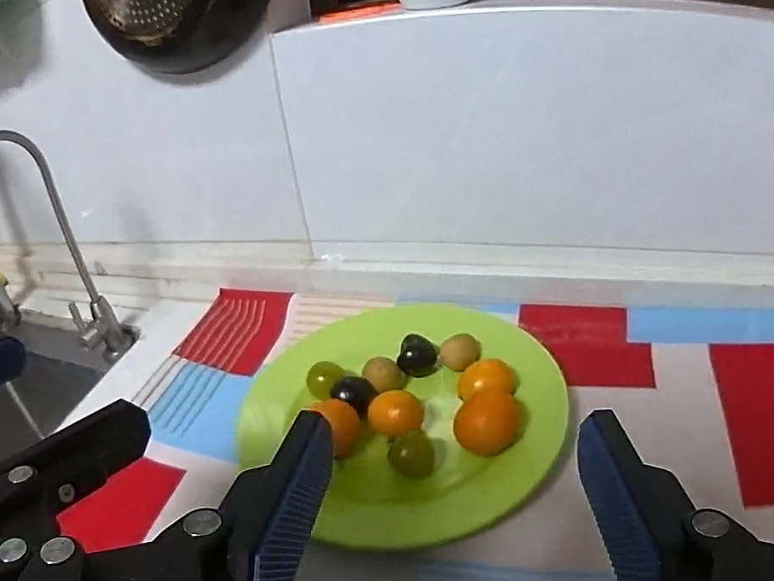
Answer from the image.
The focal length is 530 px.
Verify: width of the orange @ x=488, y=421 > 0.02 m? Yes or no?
Yes.

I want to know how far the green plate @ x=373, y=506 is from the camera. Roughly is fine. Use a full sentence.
By my estimate, the green plate @ x=373, y=506 is 0.28 m from the camera.

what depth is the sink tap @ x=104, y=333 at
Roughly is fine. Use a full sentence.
Seen from the camera, the sink tap @ x=104, y=333 lies at a depth of 0.45 m.

